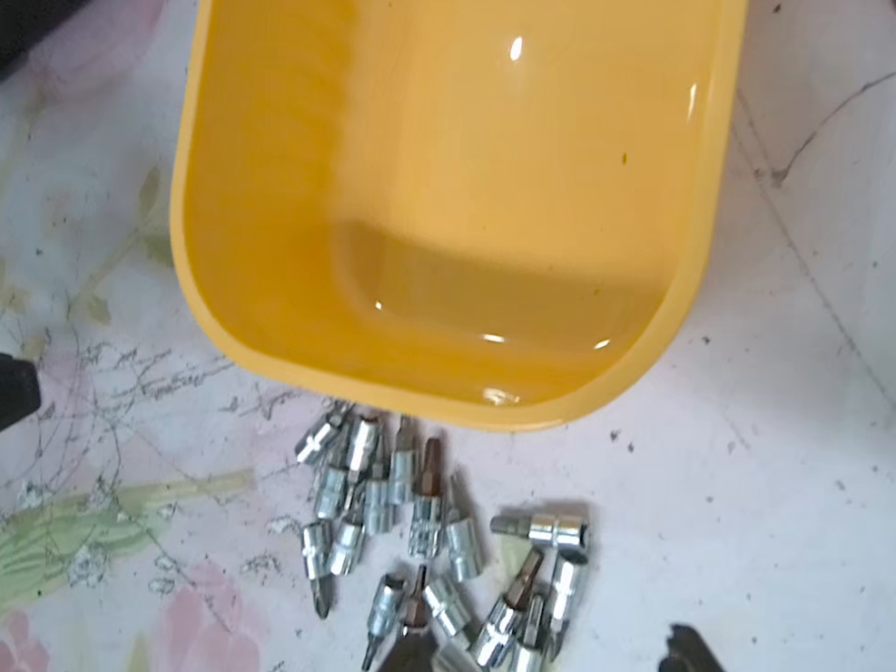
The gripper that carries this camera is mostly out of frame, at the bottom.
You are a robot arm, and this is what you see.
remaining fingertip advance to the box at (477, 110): 17.1 centimetres
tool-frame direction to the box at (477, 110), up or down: up
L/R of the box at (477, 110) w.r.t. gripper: left
